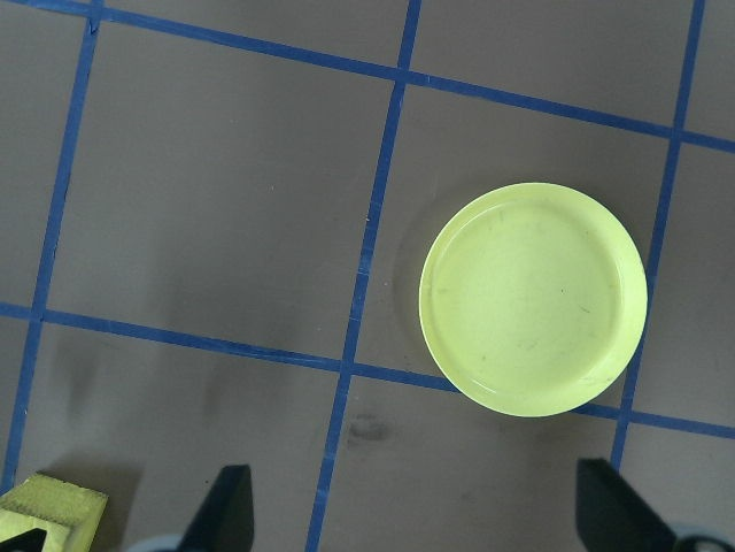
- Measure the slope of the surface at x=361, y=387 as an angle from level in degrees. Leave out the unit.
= 0
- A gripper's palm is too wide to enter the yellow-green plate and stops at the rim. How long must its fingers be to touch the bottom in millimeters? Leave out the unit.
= 12
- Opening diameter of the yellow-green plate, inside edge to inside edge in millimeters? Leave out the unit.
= 172
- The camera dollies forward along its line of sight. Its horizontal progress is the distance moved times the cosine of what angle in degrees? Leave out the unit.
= 86
